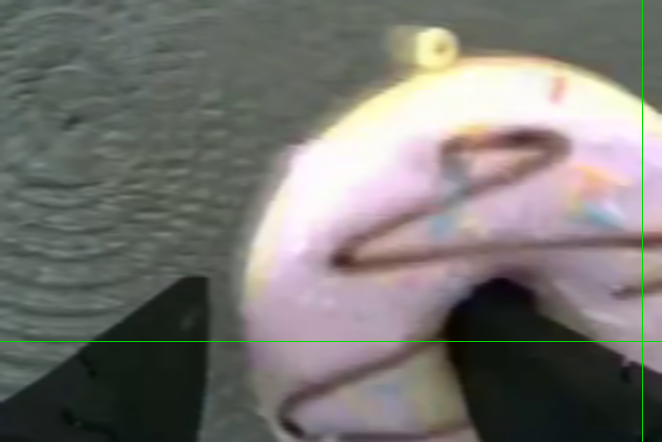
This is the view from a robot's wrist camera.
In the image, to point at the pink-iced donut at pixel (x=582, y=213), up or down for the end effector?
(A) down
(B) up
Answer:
B
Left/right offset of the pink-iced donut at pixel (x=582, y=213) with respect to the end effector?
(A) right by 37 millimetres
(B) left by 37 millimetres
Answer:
A
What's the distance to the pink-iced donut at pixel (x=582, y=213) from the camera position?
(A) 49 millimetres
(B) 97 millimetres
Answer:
B
